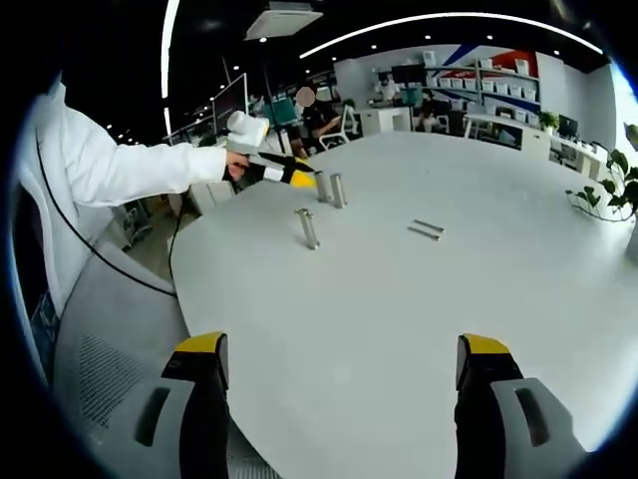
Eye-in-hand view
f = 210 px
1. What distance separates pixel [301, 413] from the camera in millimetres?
Roughly 135 mm.
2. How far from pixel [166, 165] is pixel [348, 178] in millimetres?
Just about 416 mm.
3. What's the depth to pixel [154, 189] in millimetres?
Looks like 249 mm.
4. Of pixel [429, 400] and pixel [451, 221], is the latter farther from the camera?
Yes
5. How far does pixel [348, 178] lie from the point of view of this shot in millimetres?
Looks like 522 mm.
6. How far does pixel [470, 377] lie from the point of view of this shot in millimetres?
It's 64 mm away.
